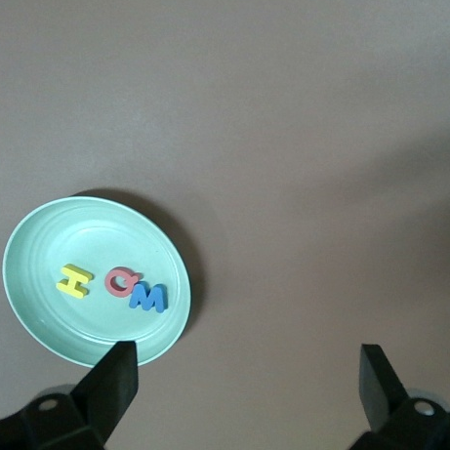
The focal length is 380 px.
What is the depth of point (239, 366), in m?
0.44
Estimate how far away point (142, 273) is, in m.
0.41
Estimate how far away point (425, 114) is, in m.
0.35
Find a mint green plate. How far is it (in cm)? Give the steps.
Location: (96, 234)
Edges: (4, 281), (187, 281)
Size in pixels = 187 - 4 = 183 px
Physical size ≈ 19.6 cm
Distance from the camera = focal length × physical size / size in pixels = 380 × 19.6 / 183 = 40.7 cm
